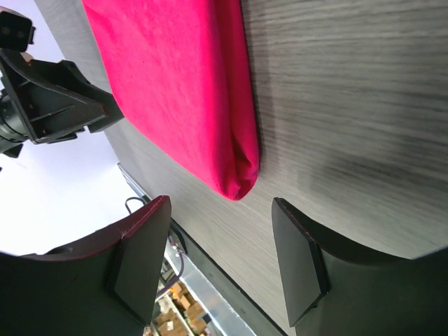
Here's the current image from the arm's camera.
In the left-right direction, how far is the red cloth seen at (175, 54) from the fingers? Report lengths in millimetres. 25 to the left
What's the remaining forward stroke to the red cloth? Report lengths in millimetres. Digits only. 64
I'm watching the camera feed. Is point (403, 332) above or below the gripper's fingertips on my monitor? below
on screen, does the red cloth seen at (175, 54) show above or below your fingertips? above
